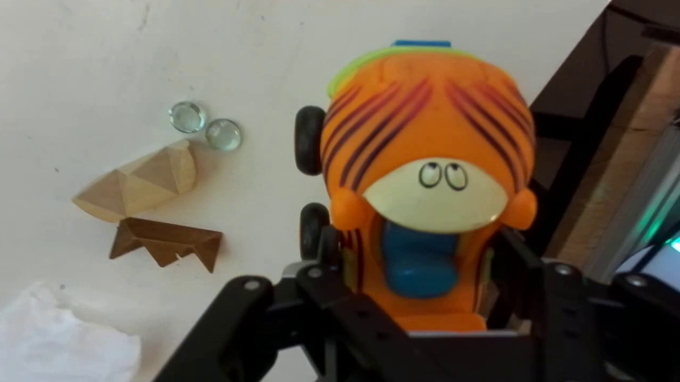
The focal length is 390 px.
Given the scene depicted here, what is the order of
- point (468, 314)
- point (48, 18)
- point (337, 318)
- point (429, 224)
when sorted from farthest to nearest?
point (48, 18)
point (468, 314)
point (429, 224)
point (337, 318)

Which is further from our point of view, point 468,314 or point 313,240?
point 313,240

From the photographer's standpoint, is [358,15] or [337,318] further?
[358,15]

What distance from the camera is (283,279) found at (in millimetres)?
126

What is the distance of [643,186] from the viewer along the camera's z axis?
499mm

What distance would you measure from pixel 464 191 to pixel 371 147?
3.2 cm

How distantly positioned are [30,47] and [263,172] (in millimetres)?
135

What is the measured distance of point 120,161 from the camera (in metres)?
0.237

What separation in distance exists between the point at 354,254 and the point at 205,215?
0.154m

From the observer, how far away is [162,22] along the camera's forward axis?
205 millimetres

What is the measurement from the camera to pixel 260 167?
0.819 ft

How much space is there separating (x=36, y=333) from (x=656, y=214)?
667mm

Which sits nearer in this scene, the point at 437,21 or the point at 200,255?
the point at 437,21

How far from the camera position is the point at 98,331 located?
0.284 meters

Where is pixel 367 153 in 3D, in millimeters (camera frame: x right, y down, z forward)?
(9, -12, 126)

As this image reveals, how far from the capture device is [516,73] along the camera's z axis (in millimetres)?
237

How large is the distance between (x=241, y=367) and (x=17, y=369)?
0.928 feet

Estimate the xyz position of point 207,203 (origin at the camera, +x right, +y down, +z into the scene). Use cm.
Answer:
(-8.7, 0.8, 25.7)

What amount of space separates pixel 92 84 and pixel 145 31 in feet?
0.141

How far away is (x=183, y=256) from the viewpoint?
0.257 meters

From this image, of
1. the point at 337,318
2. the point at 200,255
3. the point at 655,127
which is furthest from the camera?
the point at 655,127

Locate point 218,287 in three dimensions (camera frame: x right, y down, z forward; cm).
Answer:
(-9.0, 7.1, 29.0)

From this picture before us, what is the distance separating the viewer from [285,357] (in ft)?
1.090
